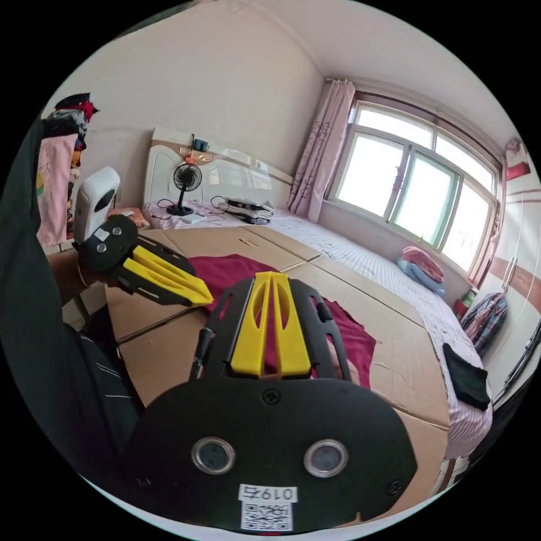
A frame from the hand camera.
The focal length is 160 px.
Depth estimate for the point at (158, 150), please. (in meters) I'd estimate 1.172 m.
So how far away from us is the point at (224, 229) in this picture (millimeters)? That's 1247 mm.
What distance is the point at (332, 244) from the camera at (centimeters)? Close to 213.1 cm.
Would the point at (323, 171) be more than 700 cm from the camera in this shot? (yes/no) no
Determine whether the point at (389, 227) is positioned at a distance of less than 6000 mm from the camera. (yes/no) yes
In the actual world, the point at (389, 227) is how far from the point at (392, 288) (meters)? Around 2.155 m.
